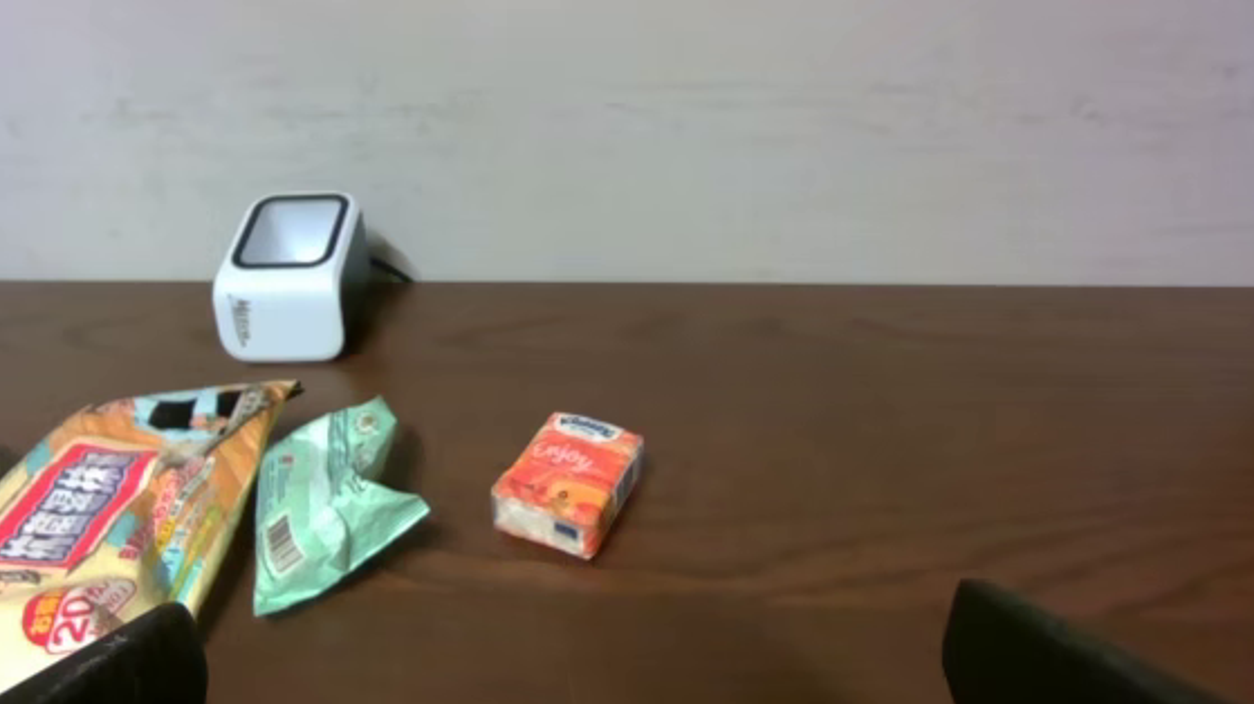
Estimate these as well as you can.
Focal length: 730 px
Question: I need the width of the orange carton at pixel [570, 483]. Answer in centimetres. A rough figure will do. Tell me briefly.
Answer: The real width of the orange carton at pixel [570, 483] is roughly 5 centimetres.

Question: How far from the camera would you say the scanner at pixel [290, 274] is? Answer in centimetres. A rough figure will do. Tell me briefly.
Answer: The distance between the lens and the scanner at pixel [290, 274] is 48 centimetres.

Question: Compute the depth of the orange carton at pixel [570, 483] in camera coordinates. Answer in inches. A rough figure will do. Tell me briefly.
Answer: The camera is separated from the orange carton at pixel [570, 483] by 13 inches.

